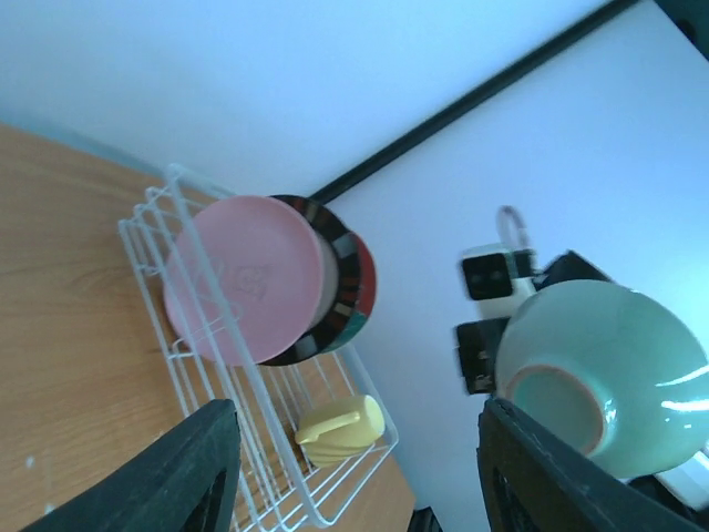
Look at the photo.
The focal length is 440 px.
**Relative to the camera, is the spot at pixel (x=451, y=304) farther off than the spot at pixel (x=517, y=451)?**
yes

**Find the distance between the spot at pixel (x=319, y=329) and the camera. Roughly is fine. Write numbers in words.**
fifty-four centimetres

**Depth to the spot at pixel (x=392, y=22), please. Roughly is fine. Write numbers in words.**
sixty-three centimetres

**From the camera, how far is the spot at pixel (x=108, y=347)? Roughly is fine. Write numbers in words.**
forty-two centimetres

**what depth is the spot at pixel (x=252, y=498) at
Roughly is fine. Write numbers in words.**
forty-six centimetres

